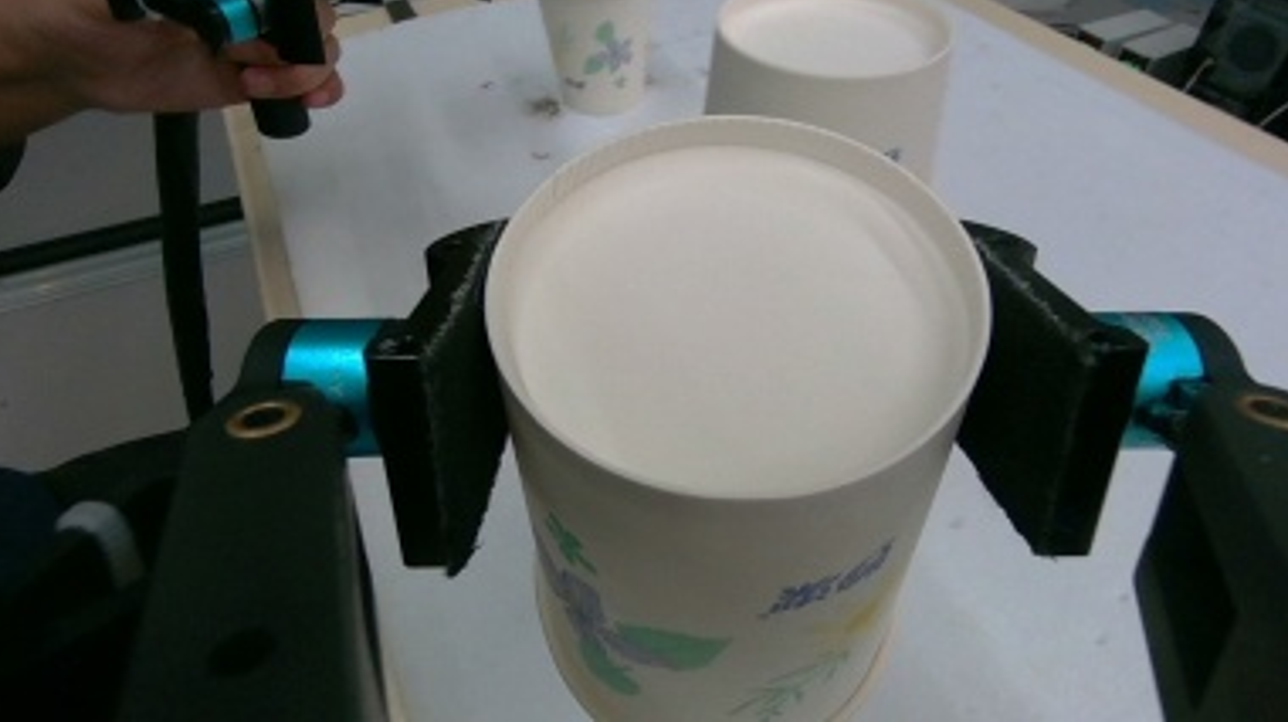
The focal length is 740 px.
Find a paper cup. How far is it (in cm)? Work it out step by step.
Position in the image: (832, 45)
Edges: (716, 24), (943, 94)
Apparent span = √((943 − 716)² + (94 − 24)²) = 238 px
Real span ≈ 5.2 cm
Distance = focal length × real span ÷ apparent span = 740 × 5.2 ÷ 238 = 16.2 cm
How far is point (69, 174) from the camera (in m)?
1.483
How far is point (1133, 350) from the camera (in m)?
0.072
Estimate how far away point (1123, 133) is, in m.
0.440
